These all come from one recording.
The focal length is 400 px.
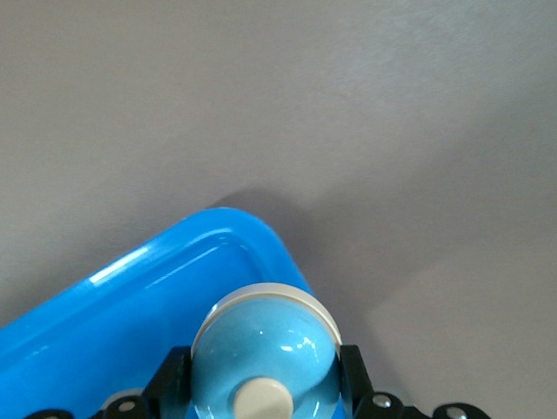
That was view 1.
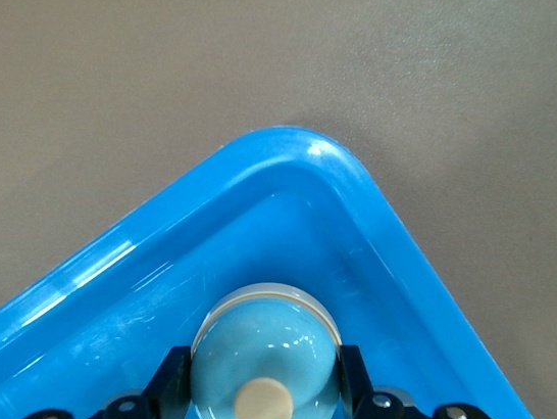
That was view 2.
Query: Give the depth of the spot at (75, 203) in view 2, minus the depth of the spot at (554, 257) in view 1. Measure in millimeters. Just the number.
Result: -55
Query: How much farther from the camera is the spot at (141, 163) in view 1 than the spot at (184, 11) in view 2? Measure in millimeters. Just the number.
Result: 67
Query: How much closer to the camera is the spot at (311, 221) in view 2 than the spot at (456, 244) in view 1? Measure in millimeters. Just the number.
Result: 66
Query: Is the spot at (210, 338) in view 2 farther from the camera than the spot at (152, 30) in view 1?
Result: no
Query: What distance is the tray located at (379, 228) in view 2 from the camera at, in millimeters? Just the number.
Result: 139
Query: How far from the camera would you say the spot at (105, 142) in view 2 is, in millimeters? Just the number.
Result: 178
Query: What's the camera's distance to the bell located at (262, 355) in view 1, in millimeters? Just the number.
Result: 133
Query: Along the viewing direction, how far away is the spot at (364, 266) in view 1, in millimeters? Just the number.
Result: 241
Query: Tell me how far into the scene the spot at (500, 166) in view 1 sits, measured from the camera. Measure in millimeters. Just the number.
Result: 230
